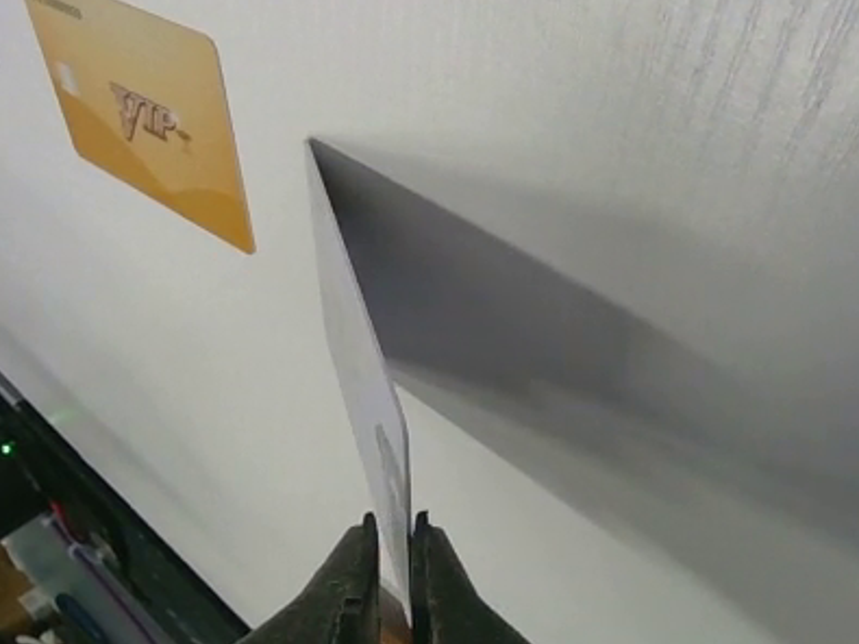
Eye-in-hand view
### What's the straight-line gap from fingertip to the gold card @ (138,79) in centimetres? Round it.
14

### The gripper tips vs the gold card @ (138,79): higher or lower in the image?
lower

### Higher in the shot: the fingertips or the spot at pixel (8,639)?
the fingertips

